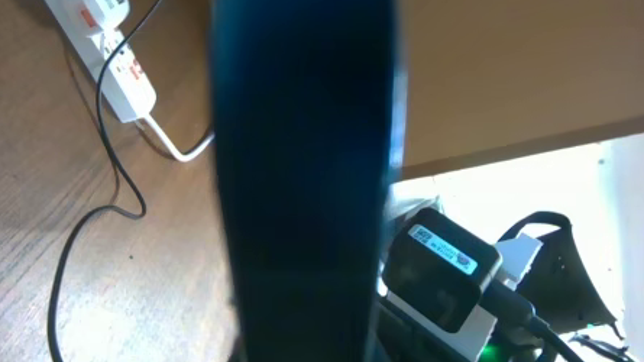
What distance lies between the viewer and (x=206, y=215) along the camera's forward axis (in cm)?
66.3

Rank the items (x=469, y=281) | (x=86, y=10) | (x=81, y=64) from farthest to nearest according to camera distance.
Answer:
(x=81, y=64) > (x=86, y=10) > (x=469, y=281)

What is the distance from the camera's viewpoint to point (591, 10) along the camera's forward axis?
76.7 centimetres

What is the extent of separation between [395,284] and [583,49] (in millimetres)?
767

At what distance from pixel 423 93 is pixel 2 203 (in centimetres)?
70.5

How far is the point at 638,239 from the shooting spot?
127.77 inches

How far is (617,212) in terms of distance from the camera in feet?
10.395

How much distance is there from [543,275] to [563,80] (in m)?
0.692

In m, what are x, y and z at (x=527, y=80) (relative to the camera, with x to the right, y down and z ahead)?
(0.374, -0.183, 0.843)

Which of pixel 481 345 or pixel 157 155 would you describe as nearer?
pixel 481 345

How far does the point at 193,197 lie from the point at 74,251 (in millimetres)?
223

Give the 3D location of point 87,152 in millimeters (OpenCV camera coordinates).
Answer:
(-236, -29, 470)

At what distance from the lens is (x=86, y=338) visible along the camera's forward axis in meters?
0.417

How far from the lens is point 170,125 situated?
625 mm

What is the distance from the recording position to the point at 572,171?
304.2cm

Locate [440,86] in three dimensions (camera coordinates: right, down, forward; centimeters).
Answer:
(22.2, -17.8, 87.2)

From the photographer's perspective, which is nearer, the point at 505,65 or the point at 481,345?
the point at 481,345

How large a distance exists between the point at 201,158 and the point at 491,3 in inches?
21.47

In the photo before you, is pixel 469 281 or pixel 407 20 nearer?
pixel 469 281

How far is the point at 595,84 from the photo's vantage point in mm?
831

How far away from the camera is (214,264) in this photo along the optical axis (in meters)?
0.653

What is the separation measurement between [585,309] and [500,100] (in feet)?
2.233

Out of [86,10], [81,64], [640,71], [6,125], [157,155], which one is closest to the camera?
[6,125]
